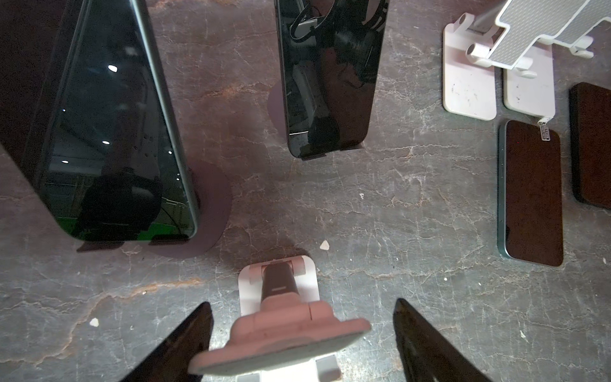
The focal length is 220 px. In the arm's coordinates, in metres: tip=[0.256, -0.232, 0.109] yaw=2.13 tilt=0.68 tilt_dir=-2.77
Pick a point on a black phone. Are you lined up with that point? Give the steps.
Black phone: pixel (329, 32)
Where the gripper would land, going straight down: (301, 314)
Error right in the image ≈ 0.019 m
Error up in the image ≈ 0.145 m
Image right, in the arm's axes = (cos(yaw), sin(yaw)) = (cos(2.13), sin(2.13)) = (-0.531, 0.848)
Image up, in the arm's axes = (-sin(yaw), cos(yaw)) = (-0.848, -0.531)
Move = error right × image right + error up × image up = 0.019 × (-0.531, 0.848) + 0.145 × (-0.848, -0.531) = (-0.133, -0.061) m
Target = tip + move = (0.256, -0.232) + (-0.133, -0.061) = (0.123, -0.293) m
Length of the move = √((-0.133)² + (-0.061)²) = 0.146 m
Lined up (within 0.02 m)? 0.146 ≥ 0.02, so no
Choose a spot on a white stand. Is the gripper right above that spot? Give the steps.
White stand: pixel (469, 94)
Where the gripper would land, going straight down: (301, 314)
Error right in the image ≈ 0.209 m
Error up in the image ≈ 0.179 m
Image right, in the arm's axes = (cos(yaw), sin(yaw)) = (cos(2.13), sin(2.13)) = (-0.531, 0.848)
Image up, in the arm's axes = (-sin(yaw), cos(yaw)) = (-0.848, -0.531)
Move = error right × image right + error up × image up = 0.209 × (-0.531, 0.848) + 0.179 × (-0.848, -0.531) = (-0.263, 0.082) m
Target = tip + move = (0.256, -0.232) + (-0.263, 0.082) = (-0.007, -0.150) m
Length of the move = √((-0.263)² + 0.082²) = 0.275 m
Lined up (within 0.02 m)? 0.275 ≥ 0.02, so no
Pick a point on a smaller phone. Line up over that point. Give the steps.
Smaller phone: pixel (529, 155)
Where the gripper would land, going straight down: (301, 314)
Error right in the image ≈ 0.274 m
Error up in the image ≈ 0.114 m
Image right, in the arm's axes = (cos(yaw), sin(yaw)) = (cos(2.13), sin(2.13)) = (-0.531, 0.848)
Image up, in the arm's axes = (-sin(yaw), cos(yaw)) = (-0.848, -0.531)
Move = error right × image right + error up × image up = 0.274 × (-0.531, 0.848) + 0.114 × (-0.848, -0.531) = (-0.242, 0.172) m
Target = tip + move = (0.256, -0.232) + (-0.242, 0.172) = (0.014, -0.060) m
Length of the move = √((-0.242)² + 0.172²) = 0.297 m
Lined up before moving (within 0.02 m)? 0.297 ≥ 0.02, so no
